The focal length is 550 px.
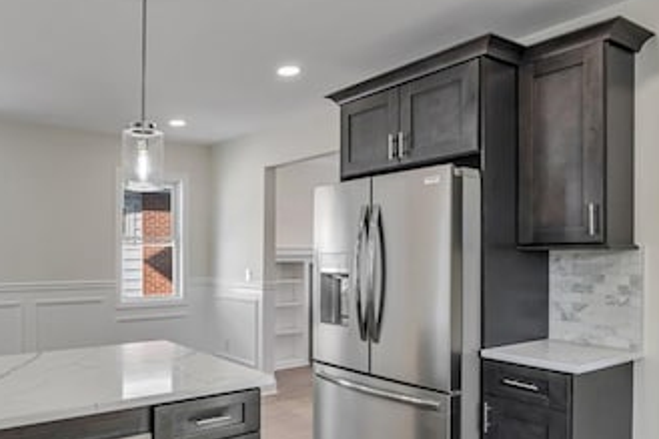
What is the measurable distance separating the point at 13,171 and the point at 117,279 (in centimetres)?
149

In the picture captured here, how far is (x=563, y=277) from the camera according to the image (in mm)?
3317

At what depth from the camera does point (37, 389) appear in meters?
1.69

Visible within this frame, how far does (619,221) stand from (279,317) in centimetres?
460

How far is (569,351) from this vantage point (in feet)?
9.79

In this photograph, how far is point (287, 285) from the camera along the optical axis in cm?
713

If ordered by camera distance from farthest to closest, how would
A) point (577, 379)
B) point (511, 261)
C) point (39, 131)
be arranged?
point (39, 131), point (511, 261), point (577, 379)

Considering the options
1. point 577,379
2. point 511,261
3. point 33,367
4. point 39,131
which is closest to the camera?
point 33,367

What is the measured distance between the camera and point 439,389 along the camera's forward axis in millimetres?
2833

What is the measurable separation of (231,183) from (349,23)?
3157 mm

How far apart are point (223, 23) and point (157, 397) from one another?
2.12 metres

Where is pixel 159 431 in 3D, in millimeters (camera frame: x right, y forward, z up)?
(-585, 1772, -734)

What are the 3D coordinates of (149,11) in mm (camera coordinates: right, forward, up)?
(-945, 2826, 1072)

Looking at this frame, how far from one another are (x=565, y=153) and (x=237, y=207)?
3.61 meters

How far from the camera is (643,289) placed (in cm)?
307

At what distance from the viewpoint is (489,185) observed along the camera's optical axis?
304 cm

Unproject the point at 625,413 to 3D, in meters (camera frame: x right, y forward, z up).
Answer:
(1.41, 3.01, -0.97)

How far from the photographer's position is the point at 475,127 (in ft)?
9.91

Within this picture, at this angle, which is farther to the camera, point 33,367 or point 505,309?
point 505,309

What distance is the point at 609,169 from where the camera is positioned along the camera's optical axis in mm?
2965

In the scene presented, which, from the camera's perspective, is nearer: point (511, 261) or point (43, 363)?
point (43, 363)

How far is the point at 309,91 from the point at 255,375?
9.38 ft
